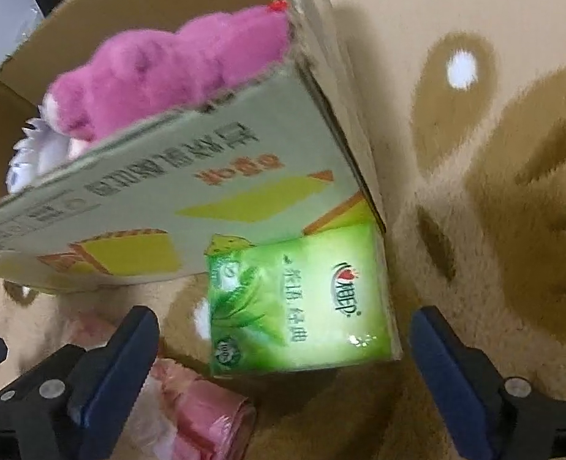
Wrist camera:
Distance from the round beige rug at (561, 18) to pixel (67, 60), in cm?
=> 32.8 cm
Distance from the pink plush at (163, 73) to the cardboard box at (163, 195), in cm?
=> 4.1 cm
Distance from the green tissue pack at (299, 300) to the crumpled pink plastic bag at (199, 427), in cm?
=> 7.1 cm
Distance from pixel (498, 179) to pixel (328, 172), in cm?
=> 8.9 cm
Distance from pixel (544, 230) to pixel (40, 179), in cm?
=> 18.6 cm
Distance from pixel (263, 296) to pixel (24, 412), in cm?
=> 9.8 cm
